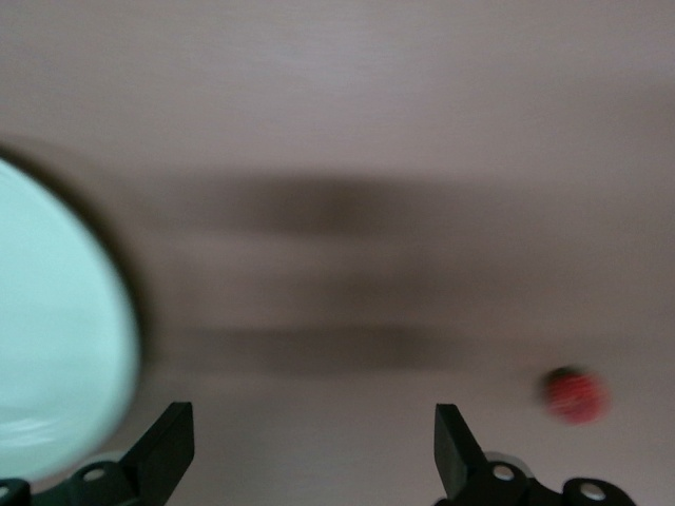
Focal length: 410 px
[INFO] distance the surface at (479, 322) to the surface at (71, 299): 23 cm
[INFO] the surface at (652, 309) observed depth: 24 cm
[INFO] camera range to the surface at (474, 425): 26 cm
